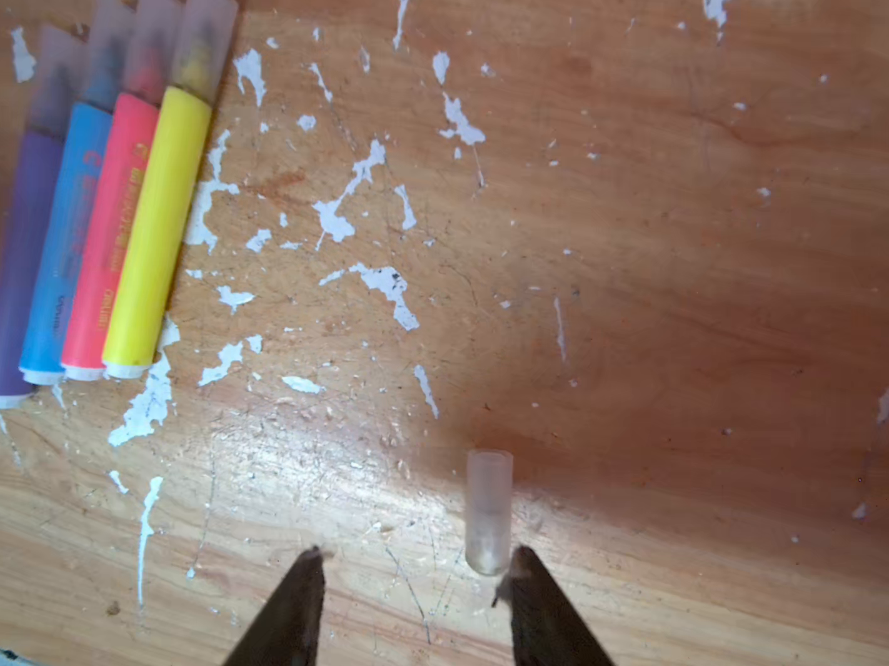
If the cap located at (207, 20) were moved to the opposite side of the gripper, would it then be to the right of the gripper from the camera's view?
yes
Is there more horizontal room between the cap located at (207, 20) and the right edge of the photo than between it and the left edge?
yes
